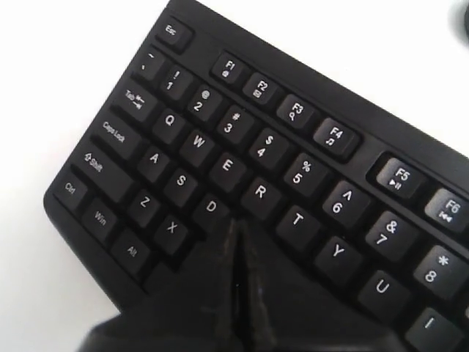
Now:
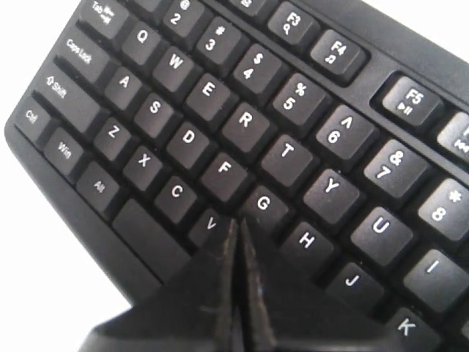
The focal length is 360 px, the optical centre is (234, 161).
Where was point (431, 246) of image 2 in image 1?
[426, 304]
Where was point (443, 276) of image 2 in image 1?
[438, 331]
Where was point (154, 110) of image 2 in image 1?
[181, 183]
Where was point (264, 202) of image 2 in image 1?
hidden
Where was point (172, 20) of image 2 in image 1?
[195, 107]
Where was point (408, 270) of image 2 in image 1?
[409, 326]
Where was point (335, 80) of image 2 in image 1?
[335, 158]
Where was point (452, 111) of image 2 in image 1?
[435, 187]
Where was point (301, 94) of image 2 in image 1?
[307, 170]
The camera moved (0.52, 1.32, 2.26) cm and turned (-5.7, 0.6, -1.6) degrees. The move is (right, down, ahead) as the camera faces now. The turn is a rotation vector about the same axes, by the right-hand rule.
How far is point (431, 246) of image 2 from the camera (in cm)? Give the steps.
Same point in image 1: (426, 304)
Lens distortion: small
Corrected for the turn = (426, 304) rotated by (5.7, -0.6, 1.6) degrees = (411, 268)
Shift in y = 268 - 246 = 22 px
Pixels from centre = 268 - 161 = 107 px
Depth = (focal length * move down - pixels from centre * move ahead) / shift = (360 * 1.32 - 107 * 2.26) / 22 = (475.2 - 241.82) / 22 = 233.38 / 22 = 10.6 cm
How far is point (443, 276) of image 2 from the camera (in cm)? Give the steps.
Same point in image 1: (438, 331)
Lens distortion: small
Corrected for the turn = (438, 331) rotated by (5.7, -0.6, 1.6) degrees = (421, 293)
Shift in x = 421 - 443 = -22 px
Pixels from centre = 421 - 234 = 187 px
Depth = (focal length * move right - pixels from centre * move ahead) / shift = (360 * 0.52 - 187 * 2.26) / (-22) = (187.2 - 422.62) / (-22) = -235.42 / (-22) = 10.7 cm
